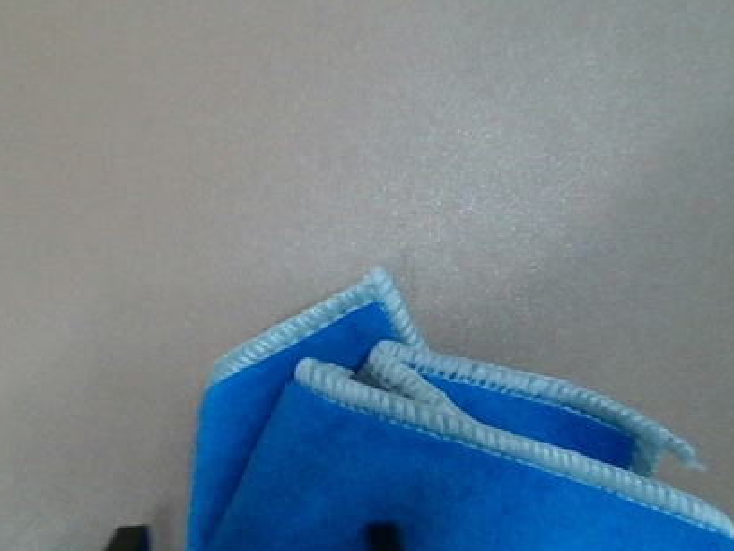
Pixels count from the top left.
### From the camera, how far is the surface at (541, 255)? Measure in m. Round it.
0.18 metres.

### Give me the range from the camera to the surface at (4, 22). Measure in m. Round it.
0.18 metres.

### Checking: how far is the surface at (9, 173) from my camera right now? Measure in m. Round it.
0.18 metres.

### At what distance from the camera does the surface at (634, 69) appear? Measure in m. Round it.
0.19 metres.

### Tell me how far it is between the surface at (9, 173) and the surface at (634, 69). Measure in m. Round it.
0.17 metres.

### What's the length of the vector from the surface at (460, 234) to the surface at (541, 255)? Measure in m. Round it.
0.02 metres.

